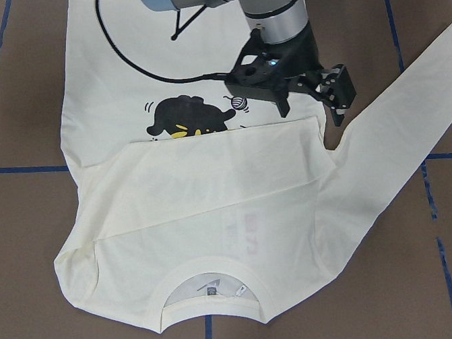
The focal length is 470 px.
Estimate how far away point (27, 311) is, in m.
0.720
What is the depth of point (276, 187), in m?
0.813
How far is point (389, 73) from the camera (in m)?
0.926
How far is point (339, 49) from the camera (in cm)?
95.1
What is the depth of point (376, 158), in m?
0.852
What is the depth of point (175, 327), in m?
0.723
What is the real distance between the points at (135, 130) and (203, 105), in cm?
13.4
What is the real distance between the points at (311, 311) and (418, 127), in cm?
39.0
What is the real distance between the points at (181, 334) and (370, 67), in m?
0.595
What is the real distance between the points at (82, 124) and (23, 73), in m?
0.160
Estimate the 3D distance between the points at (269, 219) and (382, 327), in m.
0.243
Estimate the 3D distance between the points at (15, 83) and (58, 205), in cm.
25.7
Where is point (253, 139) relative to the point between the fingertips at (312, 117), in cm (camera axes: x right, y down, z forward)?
-8.4, 4.5, 13.9
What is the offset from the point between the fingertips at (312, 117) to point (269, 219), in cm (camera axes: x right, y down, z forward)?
-6.0, 17.6, 8.1
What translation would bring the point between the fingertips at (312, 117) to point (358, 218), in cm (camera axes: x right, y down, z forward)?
9.0, 17.2, 7.3
